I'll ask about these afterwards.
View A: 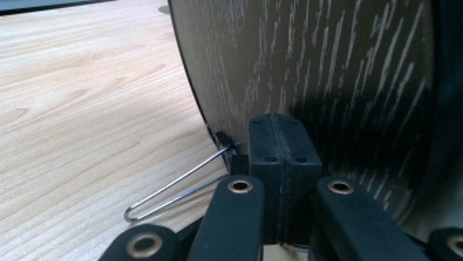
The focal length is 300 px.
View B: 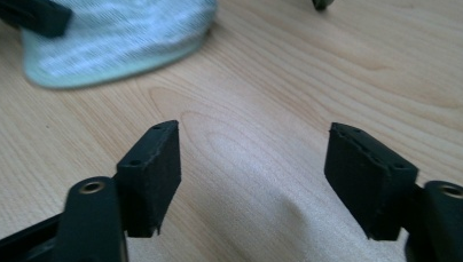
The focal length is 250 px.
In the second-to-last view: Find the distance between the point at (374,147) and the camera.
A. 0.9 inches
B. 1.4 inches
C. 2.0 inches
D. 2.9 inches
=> D
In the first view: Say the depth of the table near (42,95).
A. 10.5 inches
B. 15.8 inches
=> A
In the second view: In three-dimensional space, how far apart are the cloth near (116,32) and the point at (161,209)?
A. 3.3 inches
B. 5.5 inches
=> B
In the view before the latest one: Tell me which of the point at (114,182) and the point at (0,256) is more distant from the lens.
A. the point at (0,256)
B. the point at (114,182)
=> B
